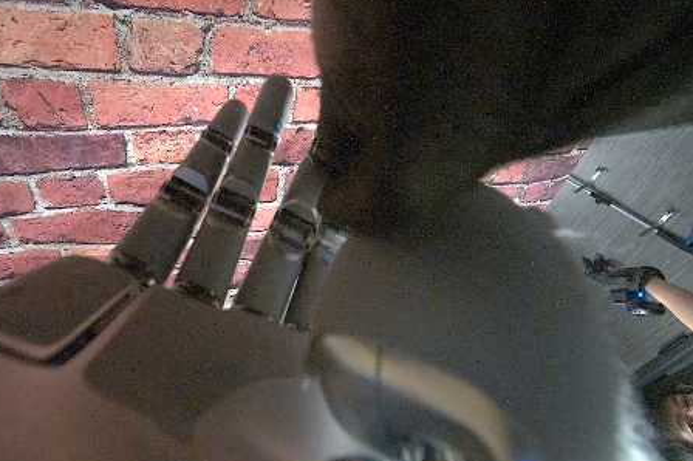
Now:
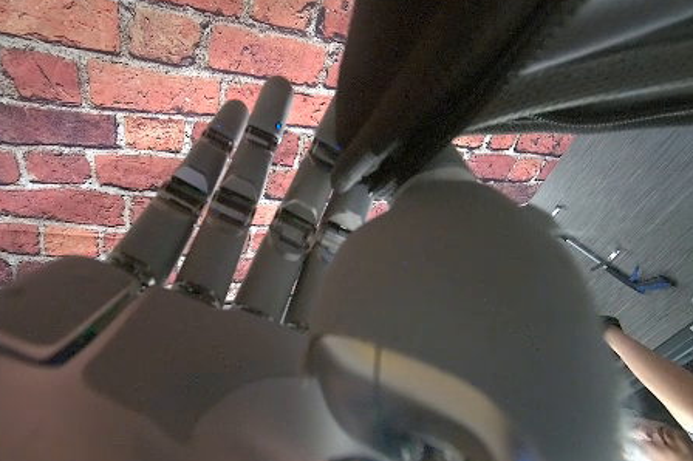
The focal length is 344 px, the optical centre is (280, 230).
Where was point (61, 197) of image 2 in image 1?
[78, 220]
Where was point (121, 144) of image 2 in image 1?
[132, 161]
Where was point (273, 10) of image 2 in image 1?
[278, 2]
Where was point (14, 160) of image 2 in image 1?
[28, 189]
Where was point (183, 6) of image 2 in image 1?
[181, 12]
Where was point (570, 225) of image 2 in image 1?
[613, 188]
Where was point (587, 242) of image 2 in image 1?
[634, 205]
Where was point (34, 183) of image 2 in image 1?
[50, 209]
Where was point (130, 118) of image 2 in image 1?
[138, 134]
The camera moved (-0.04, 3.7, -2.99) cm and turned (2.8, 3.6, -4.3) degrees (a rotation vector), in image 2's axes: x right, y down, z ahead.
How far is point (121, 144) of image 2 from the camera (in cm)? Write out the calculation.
Match in image 1: (132, 161)
Lens distortion: small, but non-square pixels can throw off triangulation
Depth ≈ 53.9 cm
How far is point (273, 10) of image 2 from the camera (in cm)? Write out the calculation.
Match in image 1: (278, 2)
Lens distortion: small, but non-square pixels can throw off triangulation
Depth ≈ 47.2 cm
